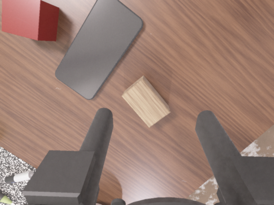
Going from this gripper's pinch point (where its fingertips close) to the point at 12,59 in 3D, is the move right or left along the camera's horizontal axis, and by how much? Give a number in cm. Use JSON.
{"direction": "left", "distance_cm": 20.3}

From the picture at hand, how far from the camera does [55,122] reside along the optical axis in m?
0.302

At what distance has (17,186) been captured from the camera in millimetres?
349

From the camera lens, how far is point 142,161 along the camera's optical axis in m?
0.313

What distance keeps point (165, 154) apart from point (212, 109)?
0.108 meters

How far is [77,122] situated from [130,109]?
0.303ft

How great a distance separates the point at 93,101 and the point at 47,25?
0.120 meters

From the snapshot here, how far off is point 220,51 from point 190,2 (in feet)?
0.249

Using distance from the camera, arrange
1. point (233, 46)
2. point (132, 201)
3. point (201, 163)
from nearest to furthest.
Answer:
point (233, 46)
point (201, 163)
point (132, 201)

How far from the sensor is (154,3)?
0.238 meters

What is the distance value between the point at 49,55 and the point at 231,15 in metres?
0.259

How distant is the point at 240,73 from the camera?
0.257m

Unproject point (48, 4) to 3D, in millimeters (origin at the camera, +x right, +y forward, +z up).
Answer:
(-109, 222, 120)

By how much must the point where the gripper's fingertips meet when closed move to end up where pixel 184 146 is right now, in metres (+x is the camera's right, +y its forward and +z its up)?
(0.065, 0.161, -0.058)

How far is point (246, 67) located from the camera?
0.254m

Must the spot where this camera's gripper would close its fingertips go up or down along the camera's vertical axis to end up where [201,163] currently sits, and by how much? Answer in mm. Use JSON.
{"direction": "down", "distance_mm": 89}

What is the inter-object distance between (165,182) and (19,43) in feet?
1.072

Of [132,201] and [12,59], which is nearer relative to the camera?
[12,59]

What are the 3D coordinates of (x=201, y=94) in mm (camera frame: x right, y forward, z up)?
(96, 270, 12)

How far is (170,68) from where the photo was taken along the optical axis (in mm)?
262

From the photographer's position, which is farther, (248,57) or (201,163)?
(201,163)

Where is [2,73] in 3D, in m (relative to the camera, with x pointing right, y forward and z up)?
(-0.211, 0.283, 0.045)

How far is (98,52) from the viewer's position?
0.835ft

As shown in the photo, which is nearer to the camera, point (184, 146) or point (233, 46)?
point (233, 46)

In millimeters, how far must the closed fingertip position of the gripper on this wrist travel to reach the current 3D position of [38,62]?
225

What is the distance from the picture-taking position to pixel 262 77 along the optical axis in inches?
10.11

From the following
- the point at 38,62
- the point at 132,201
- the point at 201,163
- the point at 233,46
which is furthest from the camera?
the point at 132,201
